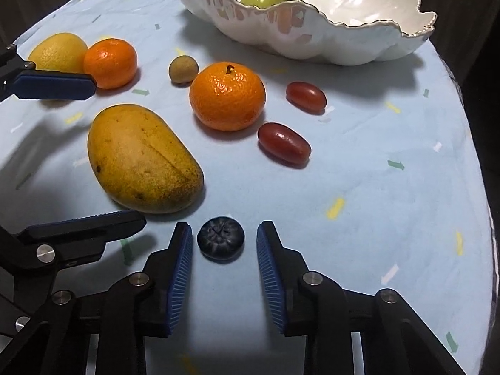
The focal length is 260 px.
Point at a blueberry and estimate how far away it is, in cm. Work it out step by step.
Position in the image: (220, 239)
Endpoints: (209, 260), (232, 218)
Apparent size = √((232 − 209)² + (260 − 218)²) = 48 px
Real size ≈ 2.2 cm
Distance from the camera = focal length × real size ÷ apparent size = 260 × 2.2 ÷ 48 = 11.9 cm
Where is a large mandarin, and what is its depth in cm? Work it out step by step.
Position in the image: (227, 95)
Endpoints: (188, 96), (265, 96)
Apparent size = 265 − 188 = 77 px
Real size ≈ 4.7 cm
Distance from the camera = focal length × real size ÷ apparent size = 260 × 4.7 ÷ 77 = 15.9 cm
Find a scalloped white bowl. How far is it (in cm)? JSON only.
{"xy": [367, 37], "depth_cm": 14.2}
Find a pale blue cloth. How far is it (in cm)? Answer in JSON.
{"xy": [367, 208], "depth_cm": 13.2}
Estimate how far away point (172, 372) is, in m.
0.09
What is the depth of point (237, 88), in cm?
14.5
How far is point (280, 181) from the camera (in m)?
0.14
